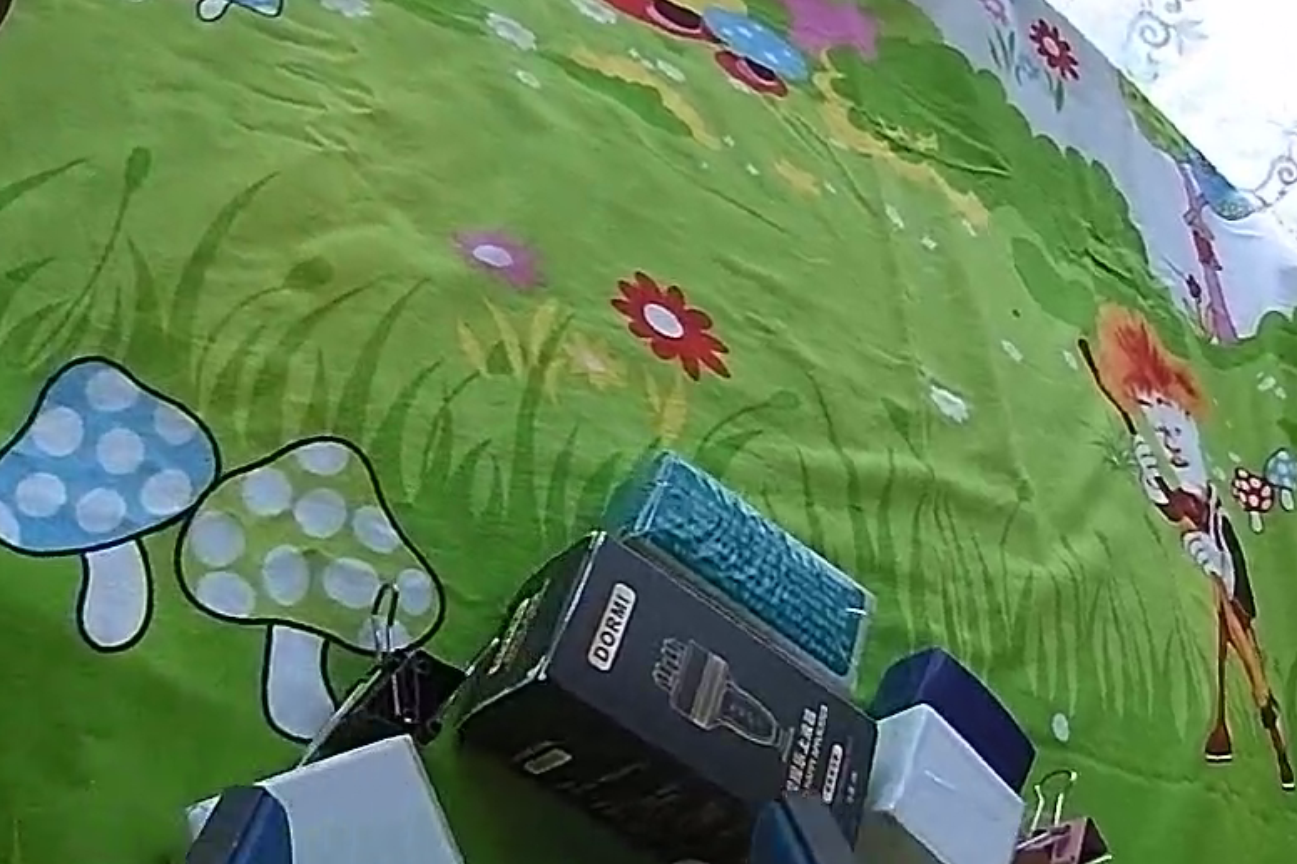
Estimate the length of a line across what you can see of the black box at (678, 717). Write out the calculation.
Real size ≈ 5.5 cm
Edges: (611, 829), (744, 609)
Size in the image = √((744 - 611)² + (829 - 609)²) = 257 px
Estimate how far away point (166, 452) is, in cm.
21.5
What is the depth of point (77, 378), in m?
0.211
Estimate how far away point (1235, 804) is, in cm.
36.2
